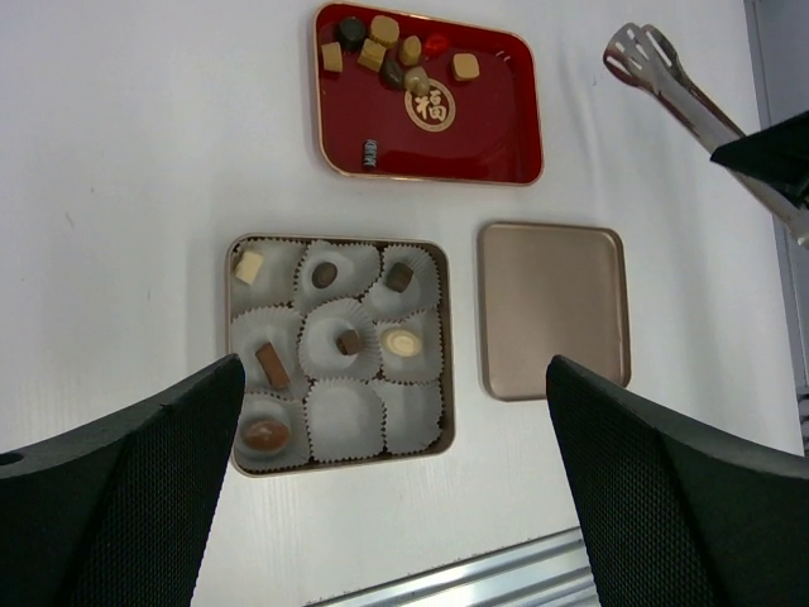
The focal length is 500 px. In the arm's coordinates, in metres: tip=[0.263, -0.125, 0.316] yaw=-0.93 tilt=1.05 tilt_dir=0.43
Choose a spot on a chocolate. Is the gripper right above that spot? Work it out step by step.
Chocolate: pixel (271, 363)
Where the gripper would land: (278, 370)
Gap right in the picture ≈ -0.006 m
Gap up in the picture ≈ 0.006 m
Picture right, in the arm's axes = (cos(yaw), sin(yaw)) = (cos(-0.93), sin(-0.93)) = (0.598, -0.802)
Picture up, in the arm's axes = (-sin(yaw), cos(yaw)) = (0.802, 0.598)
Move = gap right × picture right + gap up × picture up = -0.006 × (0.598, -0.802) + 0.006 × (0.802, 0.598) = (0.001, 0.008) m
New position = tip + move = (0.263, -0.125) + (0.001, 0.008) = (0.264, -0.117) m
Distance to move = √(0.001² + 0.008²) = 0.008 m
Lined up (within 0.02 m)? 0.008 < 0.02, so yes
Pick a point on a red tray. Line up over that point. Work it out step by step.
Red tray: pixel (489, 144)
Where the gripper would land: (278, 370)
Gap right in the picture ≈ 0.209 m
Gap up in the picture ≈ 0.236 m
Picture right, in the arm's axes = (cos(yaw), sin(yaw)) = (cos(-0.93), sin(-0.93)) = (0.598, -0.802)
Picture up, in the arm's axes = (-sin(yaw), cos(yaw)) = (0.802, 0.598)
Move = gap right × picture right + gap up × picture up = 0.209 × (0.598, -0.802) + 0.236 × (0.802, 0.598) = (0.314, -0.026) m
New position = tip + move = (0.263, -0.125) + (0.314, -0.026) = (0.577, -0.151) m
Distance to move = √(0.314² + (-0.026)²) = 0.315 m
Lined up to begin with (within 0.02 m)? 0.315 ≥ 0.02, so no
